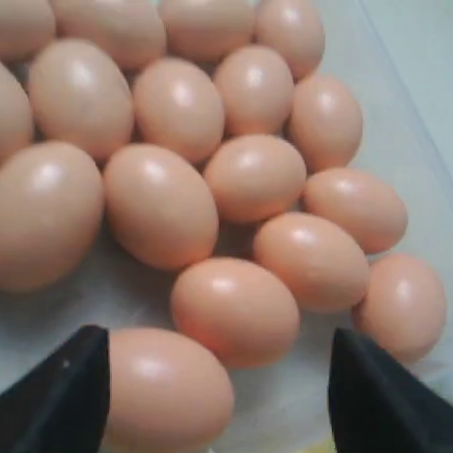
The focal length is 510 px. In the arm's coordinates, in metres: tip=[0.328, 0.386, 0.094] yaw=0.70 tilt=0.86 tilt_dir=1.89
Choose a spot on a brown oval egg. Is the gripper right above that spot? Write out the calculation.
Brown oval egg: pixel (254, 175)
Going straight down, the gripper lands at: (152, 388)
Offset right in the picture ≈ 0.043 m
Offset up in the picture ≈ 0.095 m
Picture right, in the arm's axes = (cos(yaw), sin(yaw)) = (cos(0.70), sin(0.70)) = (0.765, 0.644)
Picture up, in the arm's axes = (-sin(yaw), cos(yaw)) = (-0.644, 0.765)
Move = offset right * picture right + offset up * picture up = 0.043 * (0.765, 0.644) + 0.095 * (-0.644, 0.765) = (-0.028, 0.100) m
Target = tip + move = (0.328, 0.386) + (-0.028, 0.100) = (0.300, 0.486) m
Distance to move = sqrt((-0.028)^2 + 0.100^2) = 0.104 m
Lined up (within 0.02 m)? 0.104 >= 0.02, so no
